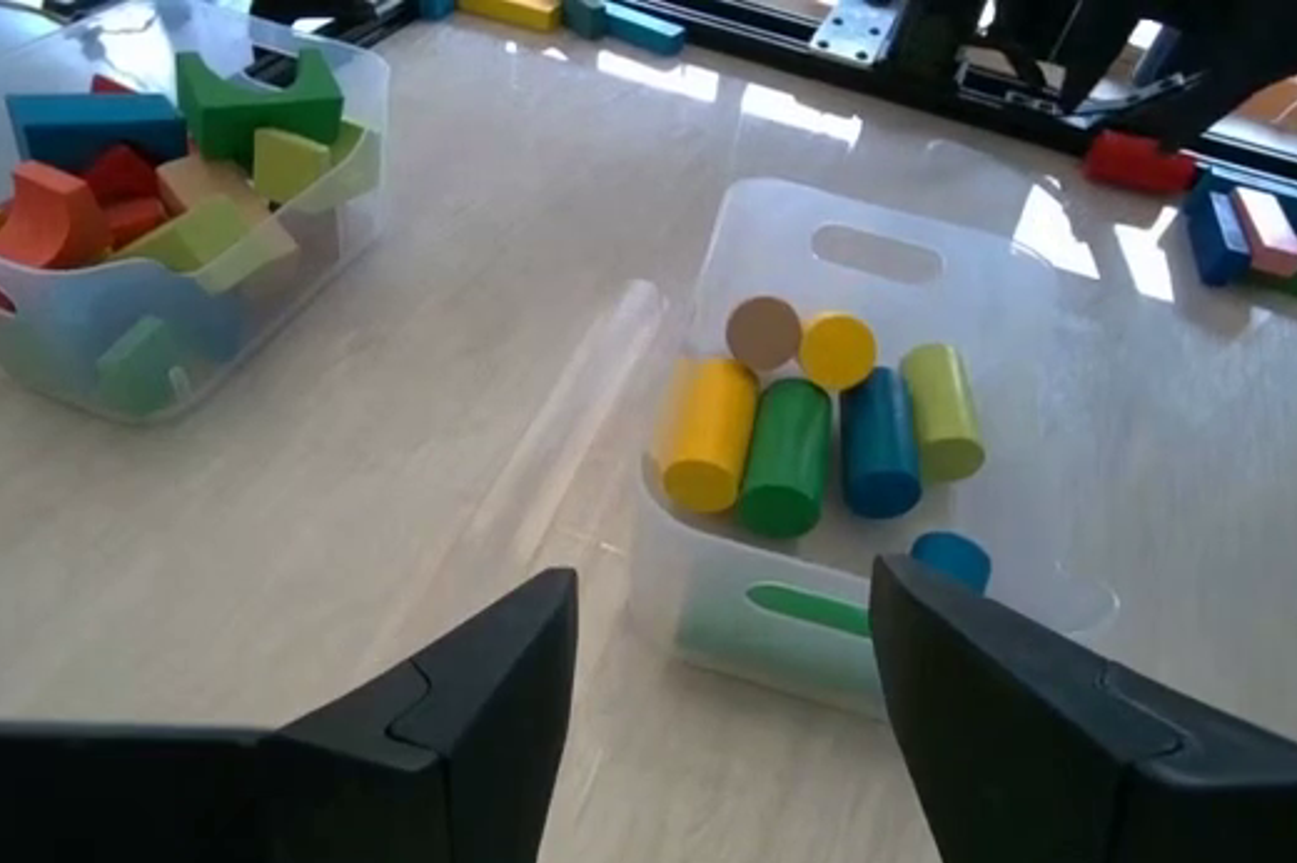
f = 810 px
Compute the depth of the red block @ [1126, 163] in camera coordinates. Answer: 54.3 cm
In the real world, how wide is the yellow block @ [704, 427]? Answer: 3.5 cm
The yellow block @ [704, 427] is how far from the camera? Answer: 31.1 cm
